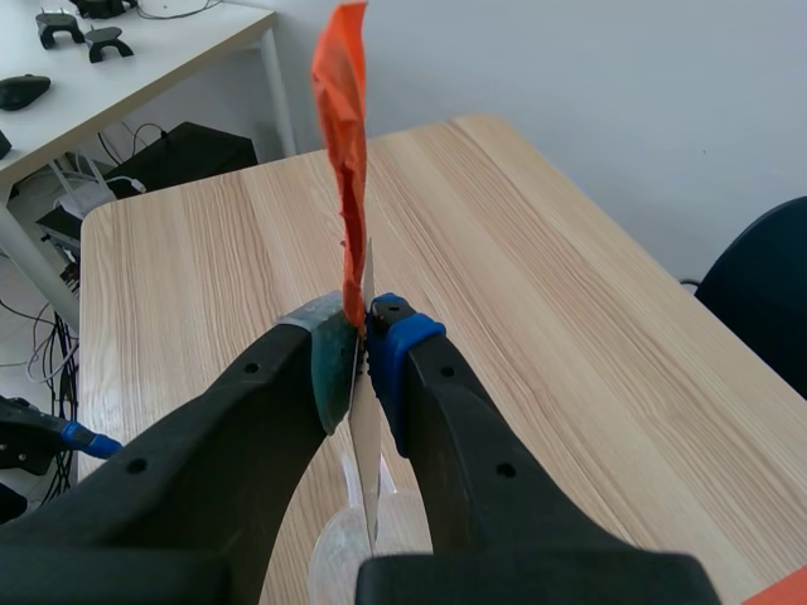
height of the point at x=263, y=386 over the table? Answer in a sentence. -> It's 33.2 cm up.
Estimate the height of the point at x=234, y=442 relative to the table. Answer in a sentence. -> It's 33.3 cm up.
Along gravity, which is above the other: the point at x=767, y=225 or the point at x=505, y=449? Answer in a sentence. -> The point at x=505, y=449 is higher.
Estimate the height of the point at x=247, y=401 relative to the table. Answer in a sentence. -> Its height is 33.4 cm.
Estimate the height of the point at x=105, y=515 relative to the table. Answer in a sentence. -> Its height is 34.6 cm.
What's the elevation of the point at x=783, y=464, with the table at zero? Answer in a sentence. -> It's 0.0 cm up.
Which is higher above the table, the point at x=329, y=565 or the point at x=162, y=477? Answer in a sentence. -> It's the point at x=162, y=477.
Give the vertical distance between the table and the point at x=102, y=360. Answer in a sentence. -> Its height is 0.0 cm.
